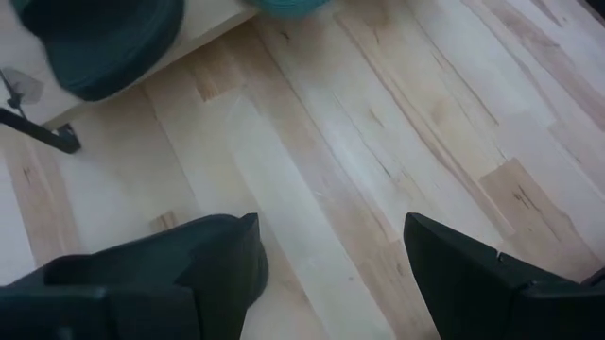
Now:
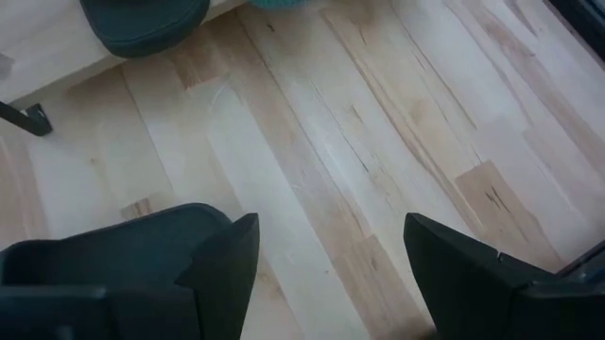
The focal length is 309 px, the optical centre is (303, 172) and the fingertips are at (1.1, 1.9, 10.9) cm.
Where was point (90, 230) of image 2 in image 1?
[120, 244]
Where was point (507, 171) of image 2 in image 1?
[533, 168]
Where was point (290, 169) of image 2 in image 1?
[312, 177]
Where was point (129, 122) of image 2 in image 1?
[153, 136]
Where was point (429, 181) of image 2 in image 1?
[453, 183]
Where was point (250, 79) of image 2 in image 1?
[267, 89]
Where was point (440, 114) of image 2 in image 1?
[461, 113]
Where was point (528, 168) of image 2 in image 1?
[557, 164]
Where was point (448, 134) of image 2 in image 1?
[470, 133]
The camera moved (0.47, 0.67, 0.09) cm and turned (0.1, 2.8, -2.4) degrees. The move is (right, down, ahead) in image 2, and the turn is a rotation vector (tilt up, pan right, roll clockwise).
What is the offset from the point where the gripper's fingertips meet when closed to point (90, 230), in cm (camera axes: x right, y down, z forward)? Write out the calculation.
Same point in image 1: (120, 244)
Lens distortion: small, but the point shifts too little to triangulate reliably
Estimated depth ≈ 21.9 cm
Right of the camera ≈ -15.3 cm
Down from the camera ≈ 4.2 cm
From the fingertips = (right, down, depth) - fingertips = (-15.3, 4.2, 21.9) - (1.1, 1.9, 10.9) = (-16.4, 2.3, 11.0) cm
Would closing now pinch that exact spot? no
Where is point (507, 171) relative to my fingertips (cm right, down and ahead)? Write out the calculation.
Same point in image 1: (533, 168)
Lens distortion: small
Corrected for the turn = (533, 168) rotated by (-0.1, -2.8, 2.4) degrees = (510, 178)
Parallax in y = 178 - 171 = 7 px, too small to triangulate
Estimated depth ≈ 28.2 cm
Right of the camera ≈ 18.8 cm
Down from the camera ≈ -0.1 cm
From the fingertips = (right, down, depth) - fingertips = (18.8, -0.1, 28.2) - (1.1, 1.9, 10.9) = (17.7, -2.0, 17.3) cm
Would closing now pinch that exact spot? no
